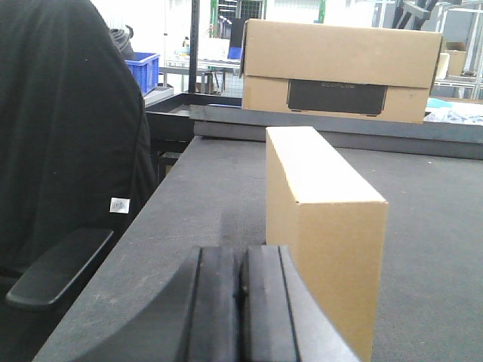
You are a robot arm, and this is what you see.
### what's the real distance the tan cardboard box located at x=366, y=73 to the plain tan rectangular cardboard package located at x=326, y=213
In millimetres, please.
792 millimetres.

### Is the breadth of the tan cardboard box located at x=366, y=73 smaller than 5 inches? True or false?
False.

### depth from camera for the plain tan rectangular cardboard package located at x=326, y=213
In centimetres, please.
21.5 centimetres.

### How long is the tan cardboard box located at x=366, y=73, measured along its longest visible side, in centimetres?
46.9 centimetres.

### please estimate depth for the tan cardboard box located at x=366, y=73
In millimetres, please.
914 millimetres.

